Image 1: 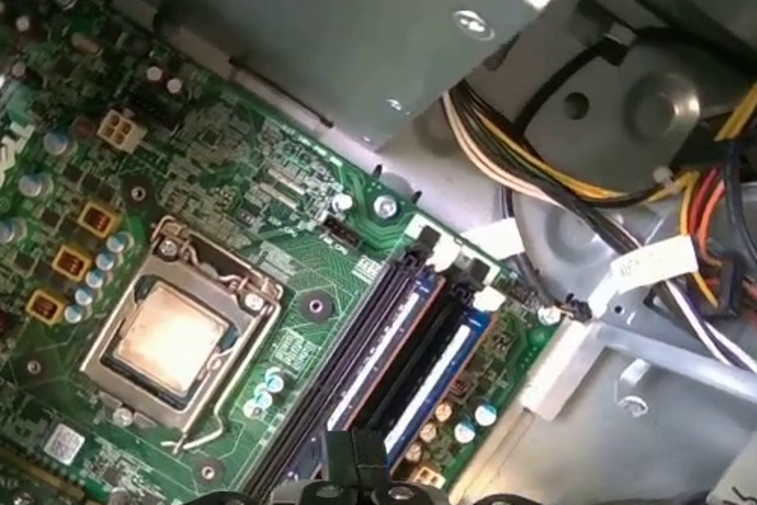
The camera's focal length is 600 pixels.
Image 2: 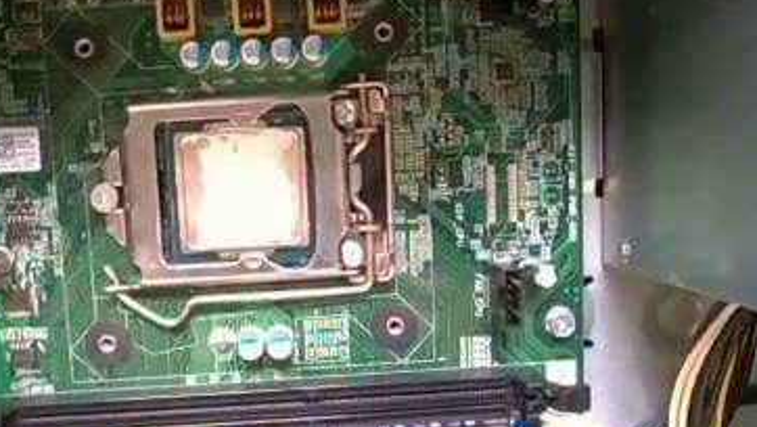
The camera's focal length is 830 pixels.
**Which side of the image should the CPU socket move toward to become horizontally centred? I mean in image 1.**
Right.

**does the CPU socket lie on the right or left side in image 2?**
Left.

